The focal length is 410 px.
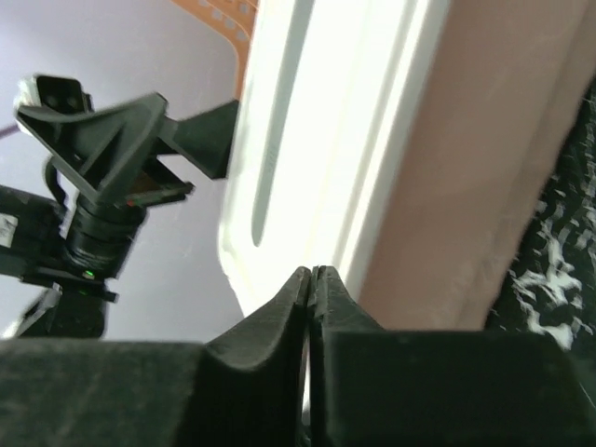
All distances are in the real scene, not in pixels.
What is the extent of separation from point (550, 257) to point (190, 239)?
0.661 meters

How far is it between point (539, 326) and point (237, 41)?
57.8 cm

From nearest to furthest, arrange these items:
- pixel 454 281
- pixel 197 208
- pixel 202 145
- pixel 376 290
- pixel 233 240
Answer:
pixel 376 290
pixel 454 281
pixel 233 240
pixel 202 145
pixel 197 208

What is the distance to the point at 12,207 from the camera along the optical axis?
0.350 metres

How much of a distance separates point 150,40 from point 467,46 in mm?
670

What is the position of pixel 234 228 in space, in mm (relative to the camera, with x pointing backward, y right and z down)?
(-341, -52, 4)

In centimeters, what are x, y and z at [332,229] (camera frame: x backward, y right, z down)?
(-18.9, 1.7, 0.3)

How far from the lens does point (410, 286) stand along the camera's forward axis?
22.7 cm

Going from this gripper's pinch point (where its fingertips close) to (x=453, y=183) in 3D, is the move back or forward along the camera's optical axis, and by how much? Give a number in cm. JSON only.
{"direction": "forward", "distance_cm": 5.7}

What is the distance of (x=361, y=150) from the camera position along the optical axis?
169 millimetres

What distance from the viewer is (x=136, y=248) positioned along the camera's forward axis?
29.81 inches

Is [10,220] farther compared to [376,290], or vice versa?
[10,220]

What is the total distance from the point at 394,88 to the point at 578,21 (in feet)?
0.441

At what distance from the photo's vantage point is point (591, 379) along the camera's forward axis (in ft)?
0.678

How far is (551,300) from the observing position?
9.16 inches

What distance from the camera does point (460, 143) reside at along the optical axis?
0.645 ft

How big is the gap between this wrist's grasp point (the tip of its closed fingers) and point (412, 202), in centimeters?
7.7

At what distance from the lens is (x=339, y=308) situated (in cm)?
9.8

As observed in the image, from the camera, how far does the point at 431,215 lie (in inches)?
8.23

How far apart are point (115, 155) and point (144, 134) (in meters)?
0.030

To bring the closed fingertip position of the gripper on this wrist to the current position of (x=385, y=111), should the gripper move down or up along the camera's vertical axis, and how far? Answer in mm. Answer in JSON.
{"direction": "up", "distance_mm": 64}

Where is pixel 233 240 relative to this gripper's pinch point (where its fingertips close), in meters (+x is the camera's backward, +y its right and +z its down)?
(-0.196, -0.059, -0.004)

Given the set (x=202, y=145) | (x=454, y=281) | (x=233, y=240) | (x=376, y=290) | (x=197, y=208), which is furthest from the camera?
(x=197, y=208)

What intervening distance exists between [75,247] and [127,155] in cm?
13.3

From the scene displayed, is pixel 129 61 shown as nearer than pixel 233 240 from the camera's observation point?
No

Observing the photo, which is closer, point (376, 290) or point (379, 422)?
point (379, 422)

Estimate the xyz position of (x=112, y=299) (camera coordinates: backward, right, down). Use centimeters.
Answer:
(-39.8, -17.5, 7.2)
